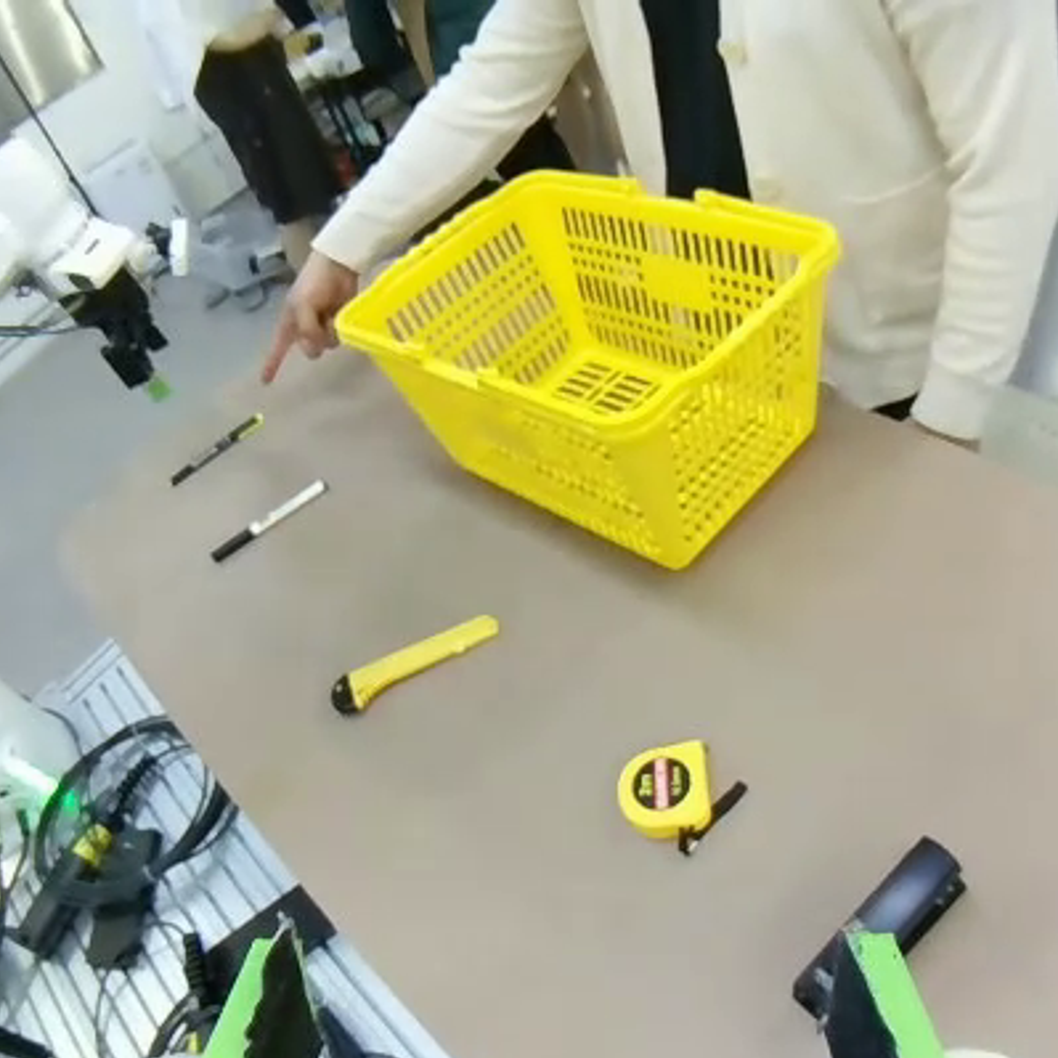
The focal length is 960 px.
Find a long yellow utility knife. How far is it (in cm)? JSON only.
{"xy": [359, 688], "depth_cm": 74.7}
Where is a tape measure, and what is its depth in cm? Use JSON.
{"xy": [664, 780], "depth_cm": 61.4}
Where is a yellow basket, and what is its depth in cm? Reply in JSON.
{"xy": [605, 346], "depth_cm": 91.0}
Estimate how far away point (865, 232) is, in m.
0.753
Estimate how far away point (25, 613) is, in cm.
261.5
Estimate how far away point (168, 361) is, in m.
3.262
